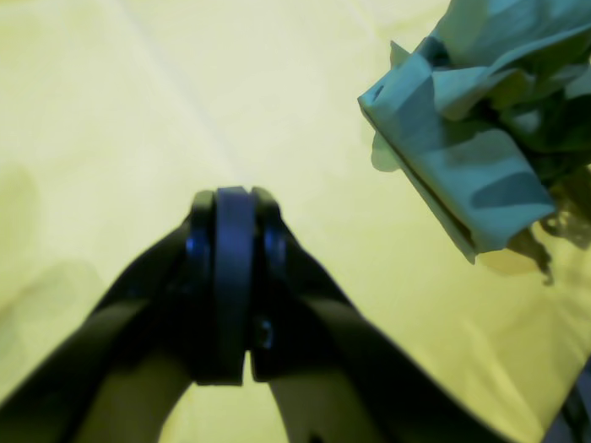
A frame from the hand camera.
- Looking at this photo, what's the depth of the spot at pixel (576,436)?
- ~1.407 meters
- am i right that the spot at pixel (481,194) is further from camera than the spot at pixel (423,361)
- yes
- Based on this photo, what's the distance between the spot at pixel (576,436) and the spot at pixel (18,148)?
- ~1.656 meters
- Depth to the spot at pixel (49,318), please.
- ~0.186 meters
